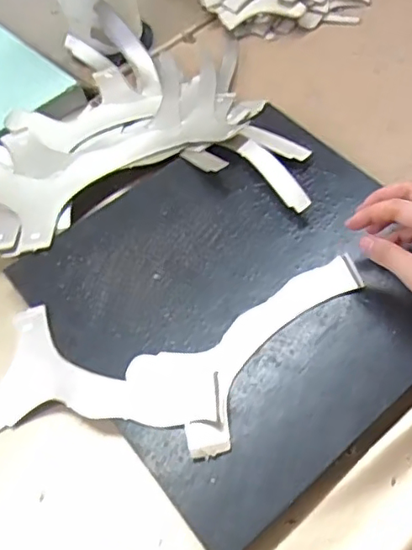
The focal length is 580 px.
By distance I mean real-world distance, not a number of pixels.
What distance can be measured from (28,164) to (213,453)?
33.2 cm

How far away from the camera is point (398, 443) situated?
1.319 ft

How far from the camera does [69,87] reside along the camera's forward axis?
24.55 inches

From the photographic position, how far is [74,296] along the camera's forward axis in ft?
1.604

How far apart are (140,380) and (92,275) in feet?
0.358

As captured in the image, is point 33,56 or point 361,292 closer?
point 361,292

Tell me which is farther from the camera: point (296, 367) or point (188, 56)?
point (188, 56)

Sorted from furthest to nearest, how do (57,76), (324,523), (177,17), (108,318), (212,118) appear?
(177,17), (57,76), (212,118), (108,318), (324,523)

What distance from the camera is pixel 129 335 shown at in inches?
18.21

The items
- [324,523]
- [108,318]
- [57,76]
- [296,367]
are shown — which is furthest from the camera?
[57,76]

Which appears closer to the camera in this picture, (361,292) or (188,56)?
(361,292)

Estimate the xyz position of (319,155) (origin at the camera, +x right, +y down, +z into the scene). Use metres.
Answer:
(0.106, -0.111, 0.532)

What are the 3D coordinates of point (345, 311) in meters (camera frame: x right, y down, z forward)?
(0.109, 0.028, 0.441)

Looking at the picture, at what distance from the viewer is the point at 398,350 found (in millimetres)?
421

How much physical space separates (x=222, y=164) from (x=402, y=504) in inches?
12.20

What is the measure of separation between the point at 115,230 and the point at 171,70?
235 millimetres

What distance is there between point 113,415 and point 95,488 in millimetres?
53

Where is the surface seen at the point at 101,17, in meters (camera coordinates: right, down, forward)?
(-0.107, -0.271, 0.640)

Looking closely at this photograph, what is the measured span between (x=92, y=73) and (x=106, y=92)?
55 mm

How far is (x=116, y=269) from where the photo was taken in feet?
1.639

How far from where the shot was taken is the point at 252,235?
0.498 meters

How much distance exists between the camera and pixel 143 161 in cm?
56.5

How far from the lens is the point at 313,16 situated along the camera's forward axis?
0.683 meters
